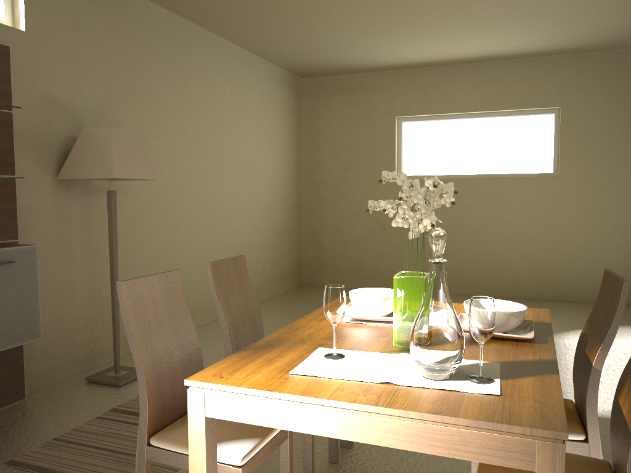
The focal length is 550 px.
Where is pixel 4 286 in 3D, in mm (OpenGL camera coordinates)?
(-1722, -275, -3028)

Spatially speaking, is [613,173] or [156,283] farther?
[613,173]

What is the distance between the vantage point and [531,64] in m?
6.70

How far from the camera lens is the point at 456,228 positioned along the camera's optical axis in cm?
716

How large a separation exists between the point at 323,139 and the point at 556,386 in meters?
6.54

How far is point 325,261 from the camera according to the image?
7874 millimetres

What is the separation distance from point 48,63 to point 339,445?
312 cm

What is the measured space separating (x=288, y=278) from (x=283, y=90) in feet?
8.29

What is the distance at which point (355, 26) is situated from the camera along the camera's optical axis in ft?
17.8

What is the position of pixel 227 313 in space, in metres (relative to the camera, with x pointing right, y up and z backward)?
(-0.40, -0.35, -2.48)

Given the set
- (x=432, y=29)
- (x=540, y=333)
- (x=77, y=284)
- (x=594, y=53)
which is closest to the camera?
(x=540, y=333)

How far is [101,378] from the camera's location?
12.7ft

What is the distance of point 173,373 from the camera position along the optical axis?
6.71ft

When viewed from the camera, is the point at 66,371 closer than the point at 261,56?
Yes

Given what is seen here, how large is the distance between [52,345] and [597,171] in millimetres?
6054

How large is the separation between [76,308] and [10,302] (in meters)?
0.96

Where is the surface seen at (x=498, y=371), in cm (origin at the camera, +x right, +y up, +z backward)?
(54, -40, -161)

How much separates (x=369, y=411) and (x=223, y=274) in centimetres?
134

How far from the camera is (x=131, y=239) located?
4.55 metres

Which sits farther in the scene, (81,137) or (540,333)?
(81,137)

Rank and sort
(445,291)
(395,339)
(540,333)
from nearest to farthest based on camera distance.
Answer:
(445,291) → (395,339) → (540,333)

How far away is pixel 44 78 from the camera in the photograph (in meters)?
3.70

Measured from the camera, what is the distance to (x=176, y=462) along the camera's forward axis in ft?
6.13
